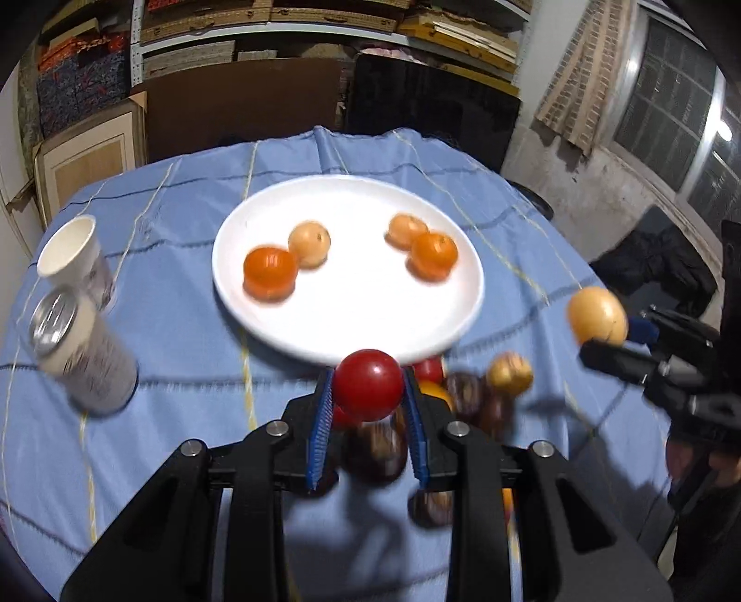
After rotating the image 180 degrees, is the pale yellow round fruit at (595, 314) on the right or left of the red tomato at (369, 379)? Left
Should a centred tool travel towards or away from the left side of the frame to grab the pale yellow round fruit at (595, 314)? Away from
